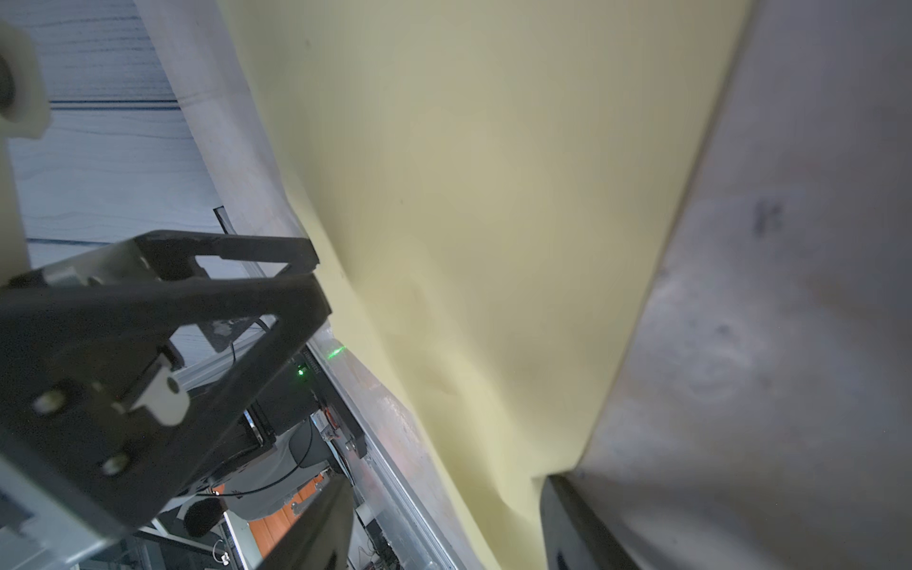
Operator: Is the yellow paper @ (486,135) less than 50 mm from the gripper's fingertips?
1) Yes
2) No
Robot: 2
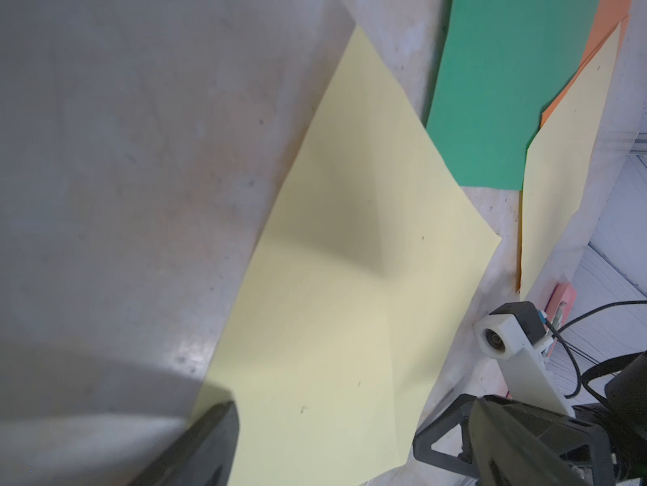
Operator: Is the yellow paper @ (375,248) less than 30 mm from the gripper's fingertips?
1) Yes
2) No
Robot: 2
